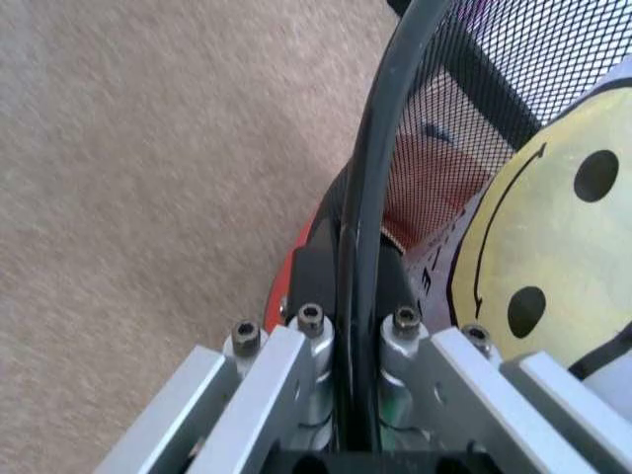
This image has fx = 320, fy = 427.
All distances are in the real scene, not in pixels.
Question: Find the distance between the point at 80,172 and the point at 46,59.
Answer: Somewhere around 8.2 centimetres.

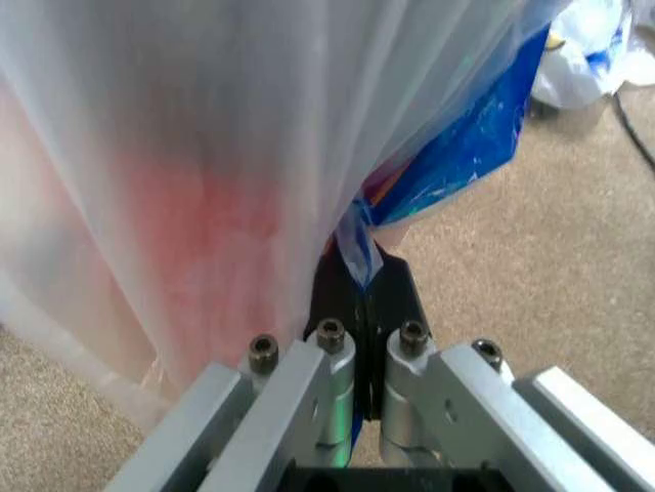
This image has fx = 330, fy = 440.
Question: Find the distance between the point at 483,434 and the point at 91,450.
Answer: Somewhere around 42.8 centimetres.

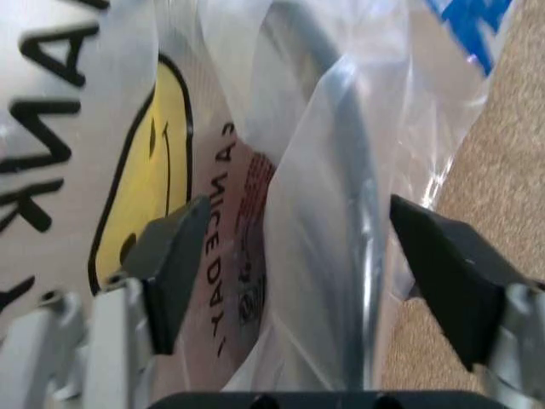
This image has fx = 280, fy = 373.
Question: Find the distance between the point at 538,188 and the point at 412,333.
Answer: Somewhere around 16.6 centimetres.

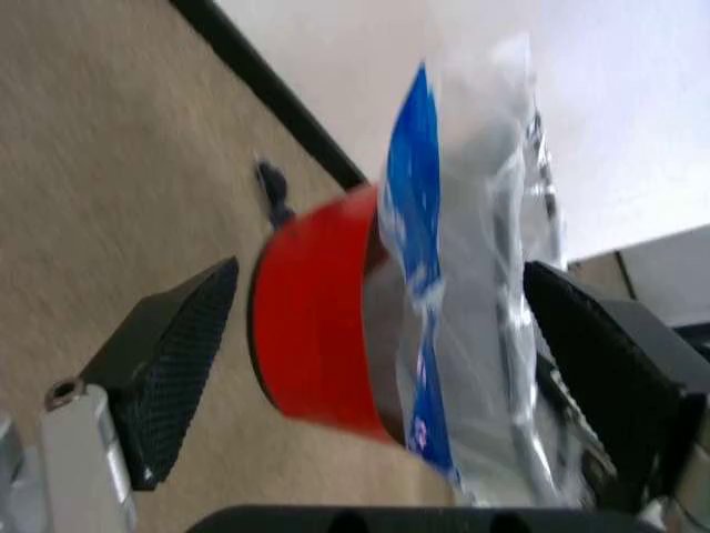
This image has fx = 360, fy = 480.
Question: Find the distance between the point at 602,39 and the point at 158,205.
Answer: Somewhere around 55.9 centimetres.

